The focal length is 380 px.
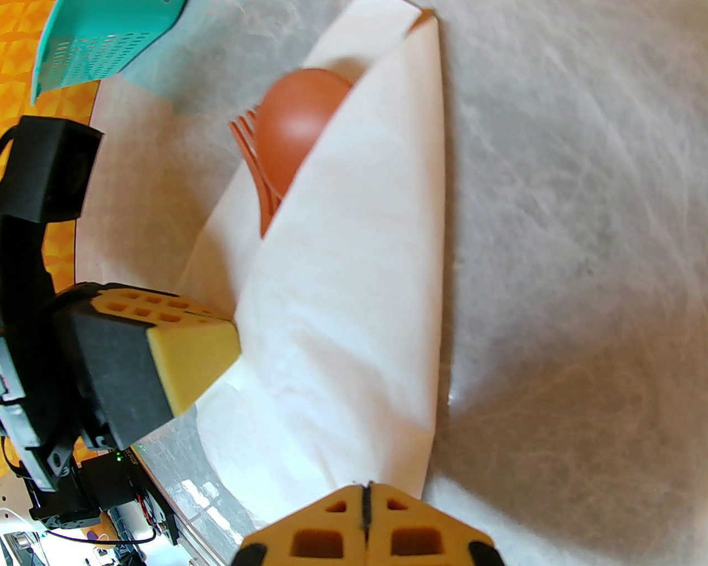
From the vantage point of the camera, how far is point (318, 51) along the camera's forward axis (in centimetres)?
11.2

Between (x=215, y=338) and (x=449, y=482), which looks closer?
(x=449, y=482)

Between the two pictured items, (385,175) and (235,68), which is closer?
(385,175)

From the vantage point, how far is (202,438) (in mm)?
184

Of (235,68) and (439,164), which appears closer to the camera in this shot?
(439,164)

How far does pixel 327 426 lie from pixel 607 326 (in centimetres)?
8.5

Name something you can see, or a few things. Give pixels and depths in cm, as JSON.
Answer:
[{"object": "spoon", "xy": [298, 127], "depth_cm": 9.6}]

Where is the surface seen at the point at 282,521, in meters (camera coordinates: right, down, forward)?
(-0.015, 0.050, 0.066)

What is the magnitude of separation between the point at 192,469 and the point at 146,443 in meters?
0.10

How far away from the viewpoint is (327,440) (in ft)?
0.36

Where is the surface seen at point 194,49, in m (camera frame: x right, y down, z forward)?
(-0.096, -0.142, 0.172)

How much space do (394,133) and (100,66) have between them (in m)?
0.34

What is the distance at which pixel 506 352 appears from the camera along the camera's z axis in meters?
0.08

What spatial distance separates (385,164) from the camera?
0.285ft

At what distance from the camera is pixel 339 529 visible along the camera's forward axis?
0.212 ft

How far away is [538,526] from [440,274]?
0.252 feet

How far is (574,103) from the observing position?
0.07 metres

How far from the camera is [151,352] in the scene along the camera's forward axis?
0.11m
